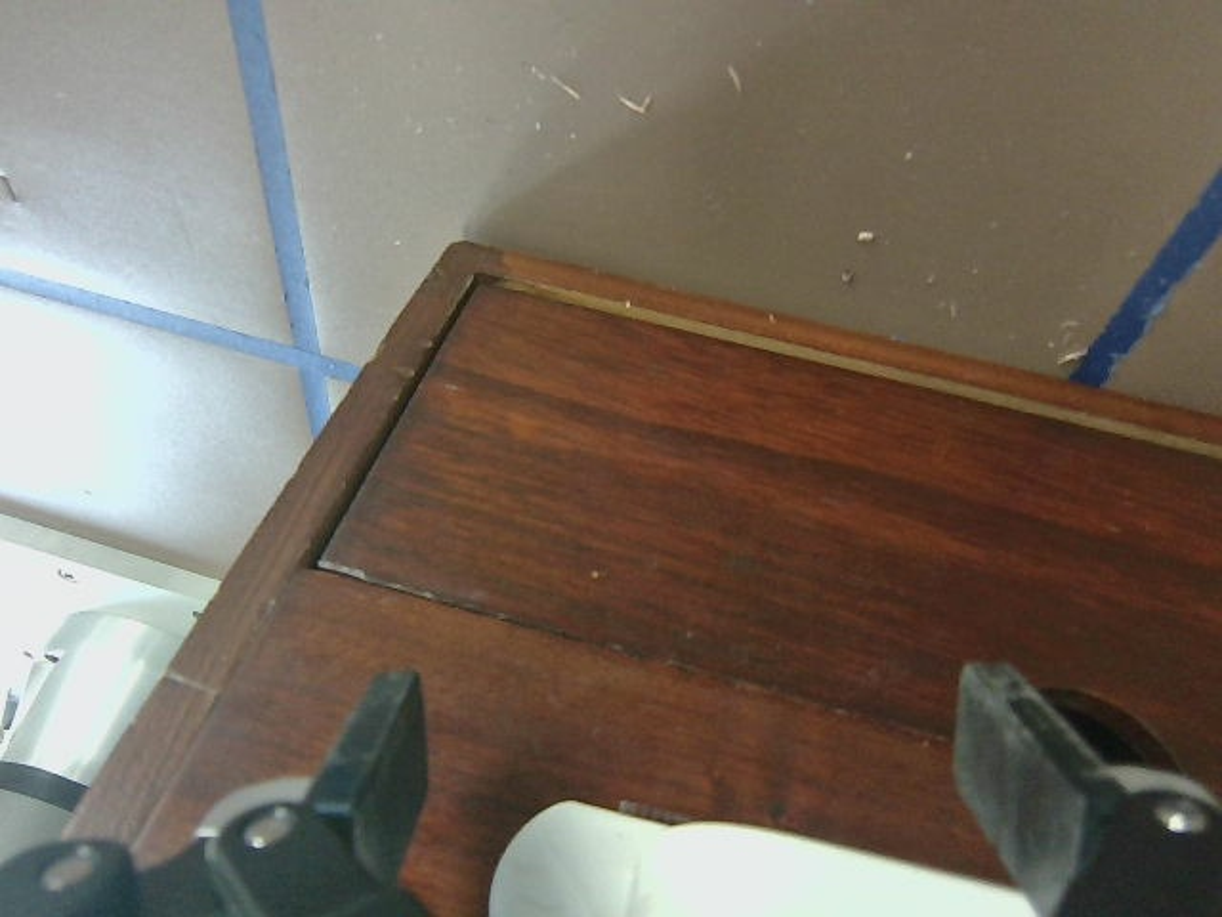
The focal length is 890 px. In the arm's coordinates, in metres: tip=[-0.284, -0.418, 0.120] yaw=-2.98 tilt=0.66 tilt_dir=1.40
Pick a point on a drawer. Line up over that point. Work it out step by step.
Drawer: at (764, 533)
Going straight down, the gripper lands at: (787, 265)
Error right in the picture ≈ 0.008 m (as if seen from straight overhead; perspective puts the point's pixel left of the landing spot)
Error up in the picture ≈ -0.018 m
Picture right, in the arm's axes = (cos(yaw), sin(yaw)) = (cos(-2.98), sin(-2.98)) = (-0.987, -0.161)
Picture up, in the arm's axes = (-sin(yaw), cos(yaw)) = (0.161, -0.987)
Move = error right × picture right + error up × picture up = 0.008 × (-0.987, -0.161) + (-0.018) × (0.161, -0.987) = (-0.011, 0.016) m
New position = tip + move = (-0.284, -0.418) + (-0.011, 0.016) = (-0.295, -0.402) m
Length of the move = √((-0.011)² + 0.016²) = 0.019 m
Lined up before moving (within 0.02 m)? 0.019 < 0.02, so yes
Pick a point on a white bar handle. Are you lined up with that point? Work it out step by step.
White bar handle: at (640, 872)
Going straight down, the gripper lands at: (787, 265)
Error right in the picture ≈ -0.002 m
Error up in the picture ≈ -0.018 m
Picture right, in the arm's axes = (cos(yaw), sin(yaw)) = (cos(-2.98), sin(-2.98)) = (-0.987, -0.161)
Picture up, in the arm's axes = (-sin(yaw), cos(yaw)) = (0.161, -0.987)
Move = error right × picture right + error up × picture up = -0.002 × (-0.987, -0.161) + (-0.018) × (0.161, -0.987) = (-0.001, 0.018) m
New position = tip + move = (-0.284, -0.418) + (-0.001, 0.018) = (-0.285, -0.400) m
Length of the move = √((-0.001)² + 0.018²) = 0.018 m
Lined up (within 0.02 m)? 0.018 < 0.02, so yes
